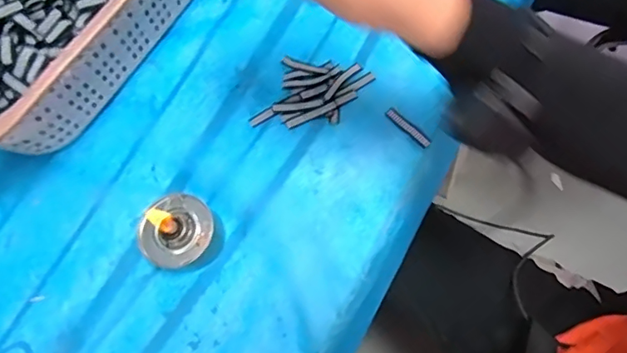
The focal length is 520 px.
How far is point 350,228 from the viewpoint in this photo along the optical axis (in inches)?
17.82

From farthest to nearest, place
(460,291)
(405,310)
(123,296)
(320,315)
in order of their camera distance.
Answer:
(405,310) → (460,291) → (123,296) → (320,315)

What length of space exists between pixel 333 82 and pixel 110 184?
0.223 m

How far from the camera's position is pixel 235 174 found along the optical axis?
0.490 meters

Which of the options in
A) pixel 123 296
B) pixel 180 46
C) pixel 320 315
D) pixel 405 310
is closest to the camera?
pixel 320 315

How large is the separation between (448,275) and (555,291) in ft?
0.419

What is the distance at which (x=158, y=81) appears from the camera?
0.535 m

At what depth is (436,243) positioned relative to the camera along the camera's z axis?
0.643 m

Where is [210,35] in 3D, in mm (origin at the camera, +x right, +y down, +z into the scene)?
(-97, -139, 540)

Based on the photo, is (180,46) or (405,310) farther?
(405,310)

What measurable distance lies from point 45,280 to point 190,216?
0.146 metres

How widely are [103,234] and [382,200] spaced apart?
0.814 feet

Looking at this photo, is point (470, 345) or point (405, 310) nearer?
point (470, 345)

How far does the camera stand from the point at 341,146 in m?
0.479

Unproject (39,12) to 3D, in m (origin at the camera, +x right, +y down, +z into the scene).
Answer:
(-0.221, -0.135, 0.477)

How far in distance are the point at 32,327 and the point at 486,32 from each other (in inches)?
17.13

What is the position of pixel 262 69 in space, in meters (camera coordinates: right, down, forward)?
(-0.045, -0.103, 0.518)

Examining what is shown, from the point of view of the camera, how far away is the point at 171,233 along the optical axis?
43.6 cm

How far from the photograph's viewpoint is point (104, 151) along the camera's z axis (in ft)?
1.701

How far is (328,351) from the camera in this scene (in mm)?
426

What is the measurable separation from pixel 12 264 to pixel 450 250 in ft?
1.478

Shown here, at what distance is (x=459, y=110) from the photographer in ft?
0.988
